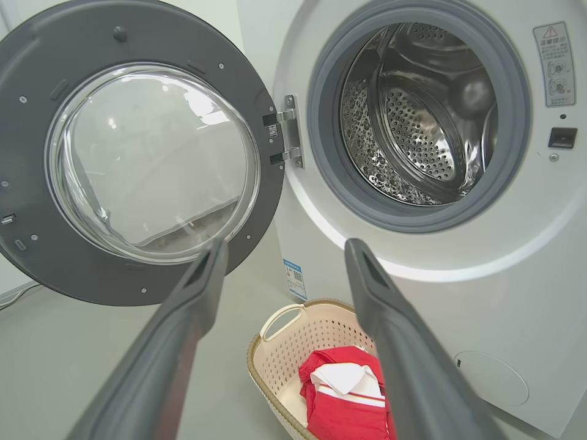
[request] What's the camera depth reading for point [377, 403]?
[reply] 43.8 cm
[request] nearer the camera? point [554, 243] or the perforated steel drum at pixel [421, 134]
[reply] Point [554, 243]
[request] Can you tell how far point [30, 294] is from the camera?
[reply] 105.2 cm
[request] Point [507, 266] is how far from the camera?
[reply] 39.3 cm
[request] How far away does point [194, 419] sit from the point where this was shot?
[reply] 54.3 cm
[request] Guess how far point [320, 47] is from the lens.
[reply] 48.9 cm
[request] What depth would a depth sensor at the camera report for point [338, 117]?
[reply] 56.0 cm
